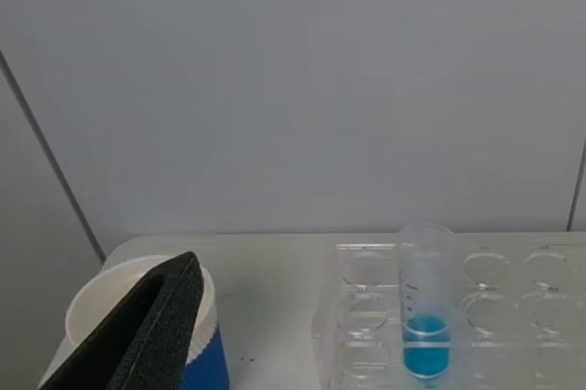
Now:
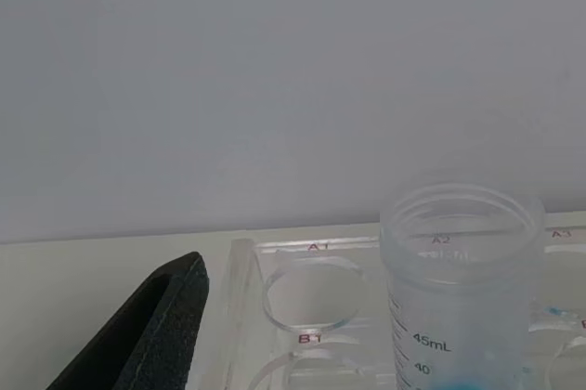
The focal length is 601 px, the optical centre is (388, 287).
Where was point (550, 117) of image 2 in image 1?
[504, 175]
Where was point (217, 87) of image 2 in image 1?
[310, 152]
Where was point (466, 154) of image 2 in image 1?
[454, 194]
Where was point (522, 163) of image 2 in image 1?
[488, 200]
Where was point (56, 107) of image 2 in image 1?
[218, 158]
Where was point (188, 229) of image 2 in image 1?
[282, 230]
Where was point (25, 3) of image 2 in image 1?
[213, 106]
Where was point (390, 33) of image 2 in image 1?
[410, 128]
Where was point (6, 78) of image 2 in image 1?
[193, 142]
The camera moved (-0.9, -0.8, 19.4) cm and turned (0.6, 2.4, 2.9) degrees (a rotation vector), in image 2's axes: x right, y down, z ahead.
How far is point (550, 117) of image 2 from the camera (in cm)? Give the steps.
Match in image 1: (504, 175)
Lens distortion: small
With the camera's turn undone = (504, 175) rotated by (-0.6, -2.4, -2.9) degrees = (472, 177)
Parallax in x = 472 - 550 = -78 px
Pixels from centre = 472 - 388 = 84 px
Depth = (focal length * move right - pixels from centre * move ahead) / parallax = (601 * (-0.9) - 84 * 19.4) / (-78) = (-540.9 - 1629.6) / (-78) = -2170.5 / (-78) = 27.8 cm
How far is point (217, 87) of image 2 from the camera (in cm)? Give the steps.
Match in image 1: (310, 152)
Lens distortion: small
With the camera's turn undone = (310, 152) rotated by (-0.6, -2.4, -2.9) degrees = (278, 163)
Parallax in y = 163 - 87 = 76 px
Pixels from centre = 163 - 287 = -124 px
Depth = (focal length * move down - pixels from centre * move ahead) / parallax = (601 * (-0.8) - (-124) * 19.4) / 76 = (-480.8 - (-2405.6)) / 76 = 1924.8 / 76 = 25.3 cm
